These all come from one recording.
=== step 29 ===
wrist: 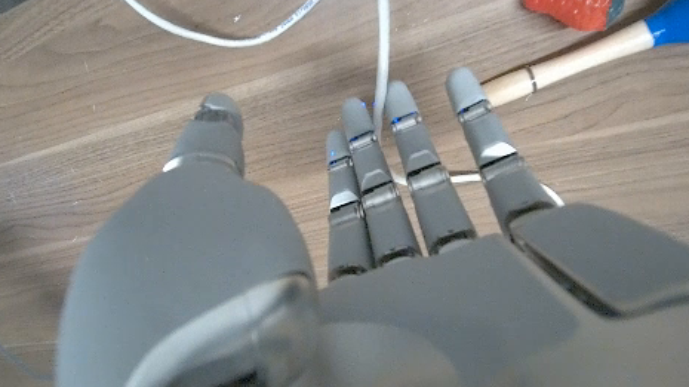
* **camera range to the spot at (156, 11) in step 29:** 0.244m
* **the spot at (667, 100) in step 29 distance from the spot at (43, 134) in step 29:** 0.539m
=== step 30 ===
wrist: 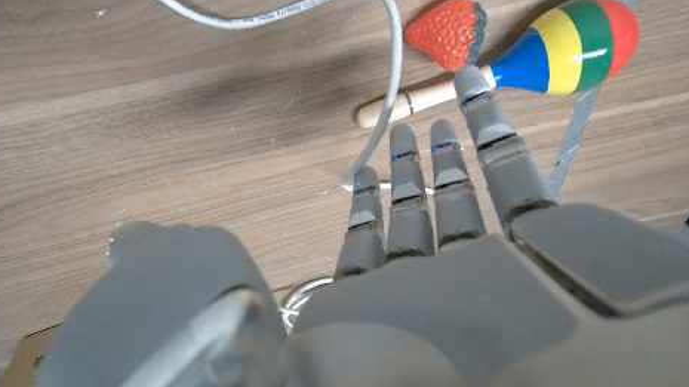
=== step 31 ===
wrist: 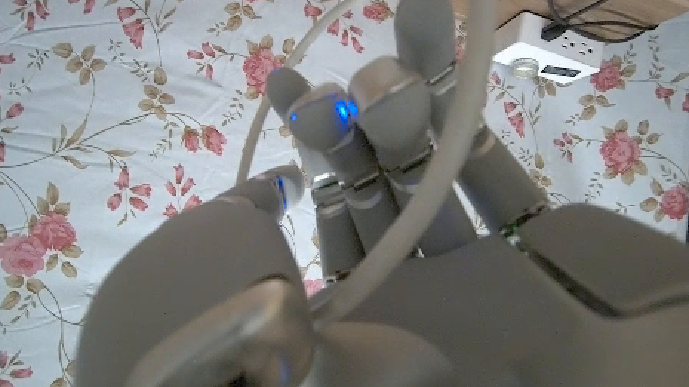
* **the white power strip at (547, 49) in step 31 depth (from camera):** 0.481m
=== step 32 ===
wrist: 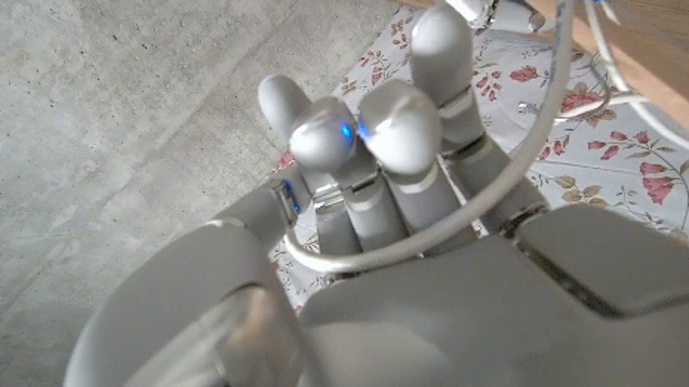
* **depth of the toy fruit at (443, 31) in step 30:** 0.211m
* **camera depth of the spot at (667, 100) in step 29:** 0.241m
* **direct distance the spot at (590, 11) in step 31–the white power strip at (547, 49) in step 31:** 0.060m
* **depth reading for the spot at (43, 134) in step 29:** 0.318m
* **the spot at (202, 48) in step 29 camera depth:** 0.256m
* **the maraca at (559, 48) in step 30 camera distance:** 0.216m
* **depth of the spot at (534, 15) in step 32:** 0.286m
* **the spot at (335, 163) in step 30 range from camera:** 0.299m
